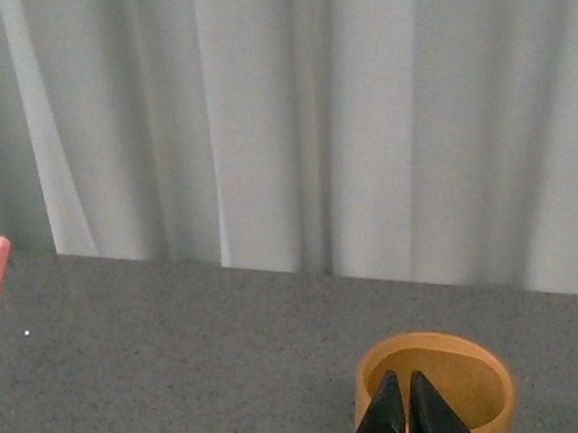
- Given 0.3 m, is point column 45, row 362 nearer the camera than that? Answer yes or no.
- No
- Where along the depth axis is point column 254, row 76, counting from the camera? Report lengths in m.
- About 0.553 m from the camera.
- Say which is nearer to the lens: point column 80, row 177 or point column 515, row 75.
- Point column 515, row 75 is nearer the lens.
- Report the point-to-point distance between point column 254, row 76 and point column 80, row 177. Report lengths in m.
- I'd say 0.219 m.
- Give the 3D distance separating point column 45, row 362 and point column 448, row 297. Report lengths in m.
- About 0.372 m.
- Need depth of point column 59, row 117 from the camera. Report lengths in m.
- 0.609 m, roughly.
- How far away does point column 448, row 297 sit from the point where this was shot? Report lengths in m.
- I'd say 0.595 m.
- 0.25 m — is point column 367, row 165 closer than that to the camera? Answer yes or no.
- No
